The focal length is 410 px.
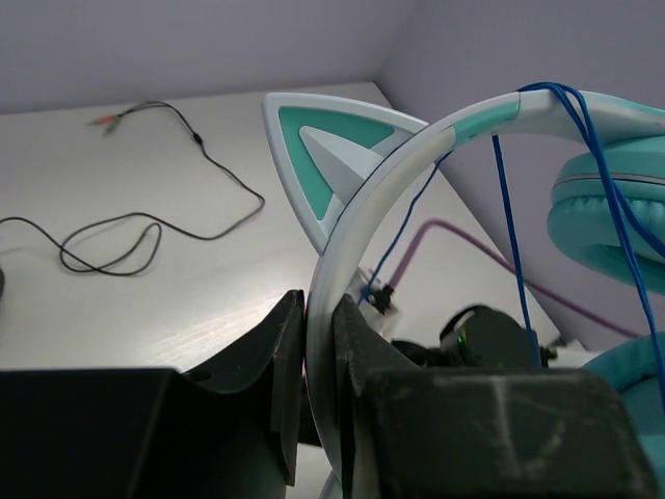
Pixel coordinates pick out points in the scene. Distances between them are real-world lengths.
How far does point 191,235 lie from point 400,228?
37.1 centimetres

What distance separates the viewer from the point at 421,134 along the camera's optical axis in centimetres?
12.5

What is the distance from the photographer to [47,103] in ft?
2.015

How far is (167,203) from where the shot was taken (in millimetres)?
615

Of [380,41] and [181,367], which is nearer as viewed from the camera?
[181,367]

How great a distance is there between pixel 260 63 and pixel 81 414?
2.728 feet

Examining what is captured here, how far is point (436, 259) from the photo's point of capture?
0.756 m

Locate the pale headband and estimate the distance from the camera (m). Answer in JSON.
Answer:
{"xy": [348, 235], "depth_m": 0.124}

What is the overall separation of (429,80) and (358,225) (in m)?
0.846

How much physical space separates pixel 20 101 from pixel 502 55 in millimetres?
788

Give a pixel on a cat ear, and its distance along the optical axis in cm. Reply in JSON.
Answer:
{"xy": [333, 146], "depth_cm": 12.8}

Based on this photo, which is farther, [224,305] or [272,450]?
[224,305]

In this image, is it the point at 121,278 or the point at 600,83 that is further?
the point at 600,83

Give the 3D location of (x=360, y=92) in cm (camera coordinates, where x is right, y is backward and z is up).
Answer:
(5.7, -93.4, 37.6)

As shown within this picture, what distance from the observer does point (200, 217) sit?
2.044 ft

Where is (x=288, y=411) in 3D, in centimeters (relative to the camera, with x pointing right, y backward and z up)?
(-1.1, -9.5, -3.6)

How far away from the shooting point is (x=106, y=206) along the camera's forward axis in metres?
0.577

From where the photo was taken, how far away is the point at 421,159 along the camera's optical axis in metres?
0.126

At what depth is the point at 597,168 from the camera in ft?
0.428
